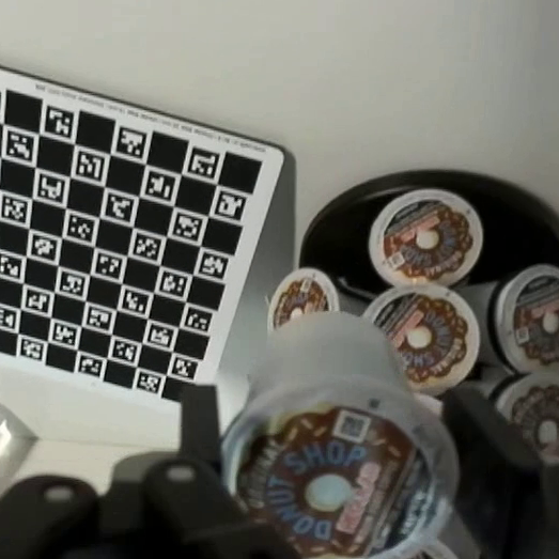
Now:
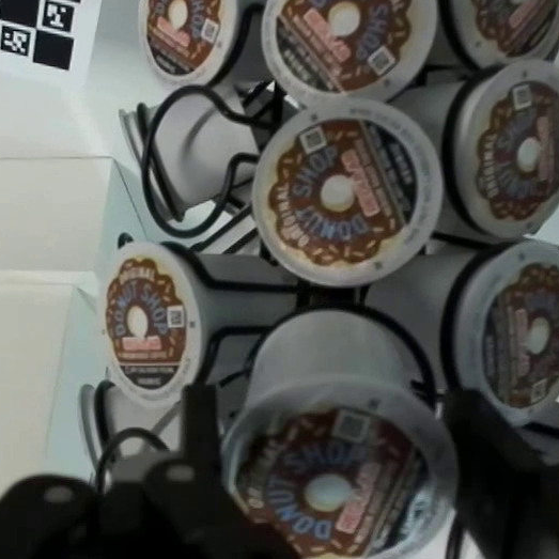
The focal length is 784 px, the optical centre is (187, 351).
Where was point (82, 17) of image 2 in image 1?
[204, 369]
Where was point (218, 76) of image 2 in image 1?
hidden
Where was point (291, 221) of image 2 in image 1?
out of view
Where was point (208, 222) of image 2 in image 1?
out of view
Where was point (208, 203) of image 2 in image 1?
out of view
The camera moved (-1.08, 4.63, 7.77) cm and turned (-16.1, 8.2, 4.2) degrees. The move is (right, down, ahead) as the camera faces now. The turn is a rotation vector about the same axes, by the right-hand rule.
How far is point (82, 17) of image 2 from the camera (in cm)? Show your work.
In image 1: (204, 369)
Lens distortion: small
With the camera's turn undone = (204, 369) rotated by (16.1, -8.2, -4.2) degrees = (82, 146)
Disparity in y = 146 - 17 = 129 px
Pixels from centre = 146 - 351 = -205 px
Depth = (focal length * move down - pixels from centre * move ahead) / disparity = (784 * 4.63 - (-205) * 7.77) / 129 = (3629.92 - (-1592.85)) / 129 = 5222.77 / 129 = 40.5 cm
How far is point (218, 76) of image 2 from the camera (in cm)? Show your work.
In image 1: hidden, so can't triangulate
Depth ~ 26.1 cm
